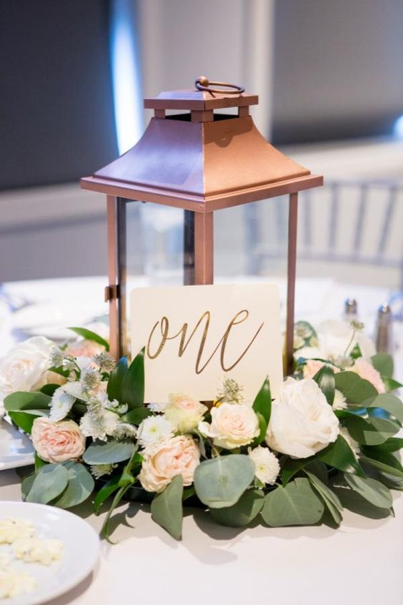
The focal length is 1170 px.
Input: Please estimate how far the white card sign at (208, 338) lies from the white rose at (301, 420). Give it in mm. No need to be exact. Say it as you would aloud.
Output: one hundred twenty-one millimetres
Input: Compute the depth of the copper lantern in camera coordinates. Give it in mm. No need to be exact. Say it as you would aloud.
Output: one thousand sixty-two millimetres
Input: How distant is the copper lantern at (196, 183) from the lantern finial ring at (206, 86) in mm? No need to be exact. Say it as you would aloud.
Output: one hundred twenty-nine millimetres
Input: From where this photo was taken, how far away is the white rose at (301, 420) in mm? No need to be exact. Say it as you would aloud.
Output: one thousand fifteen millimetres
